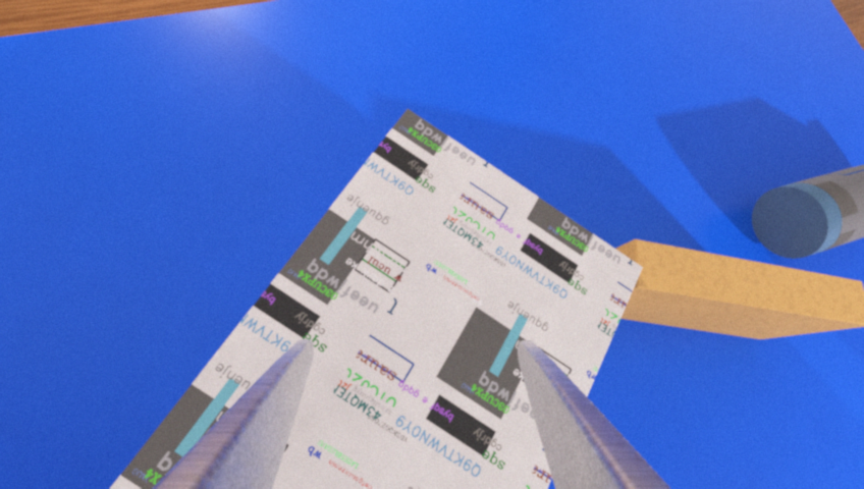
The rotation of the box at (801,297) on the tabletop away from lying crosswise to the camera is 6°.
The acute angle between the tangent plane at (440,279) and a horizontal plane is 0°.
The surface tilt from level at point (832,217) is 15°.
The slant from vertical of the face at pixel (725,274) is 90°.
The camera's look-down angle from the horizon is 68°.
